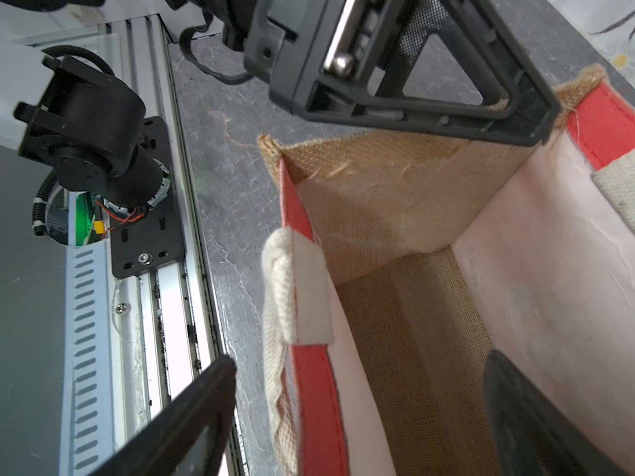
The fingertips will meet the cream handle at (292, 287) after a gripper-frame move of 2.3 centimeters left, 1.5 centimeters up and 2.1 centimeters forward.
